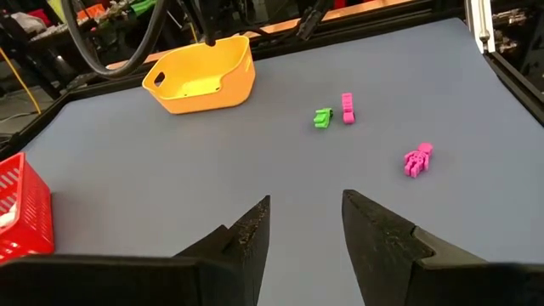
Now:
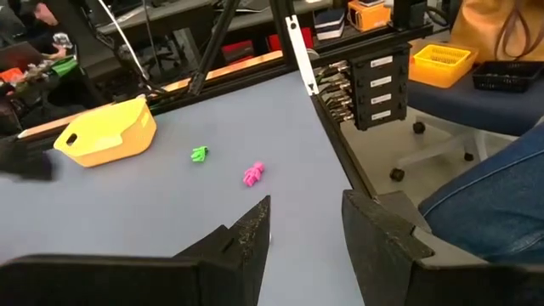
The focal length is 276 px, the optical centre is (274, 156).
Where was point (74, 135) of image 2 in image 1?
[162, 74]
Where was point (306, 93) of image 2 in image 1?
[477, 50]
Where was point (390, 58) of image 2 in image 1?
out of view
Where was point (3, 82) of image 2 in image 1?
[88, 17]
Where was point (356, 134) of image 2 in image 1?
hidden
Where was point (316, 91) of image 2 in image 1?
[492, 47]
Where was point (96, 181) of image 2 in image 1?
[186, 133]
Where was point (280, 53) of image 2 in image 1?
out of view
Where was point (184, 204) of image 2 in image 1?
[311, 186]
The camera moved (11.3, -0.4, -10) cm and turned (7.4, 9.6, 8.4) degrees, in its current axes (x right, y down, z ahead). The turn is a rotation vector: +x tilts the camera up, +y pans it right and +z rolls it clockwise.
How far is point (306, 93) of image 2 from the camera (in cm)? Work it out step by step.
Match in image 1: (477, 50)
Lens distortion: small
Corrected for the turn = (477, 50) rotated by (-7.4, -9.6, -8.4) degrees = (394, 76)
Shift in x = 394 - 306 = 88 px
Pixels from centre = 394 - 274 = 120 px
Depth = (focal length * move right - pixels from centre * move ahead) / shift = (276 * 11.3 - 120 * (-10)) / 88 = (3118.8 - (-1200)) / 88 = 4318.8 / 88 = 49.1 cm
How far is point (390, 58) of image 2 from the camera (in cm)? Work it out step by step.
Match in image 1: out of view, so can't triangulate
Depth ~ 55.8 cm
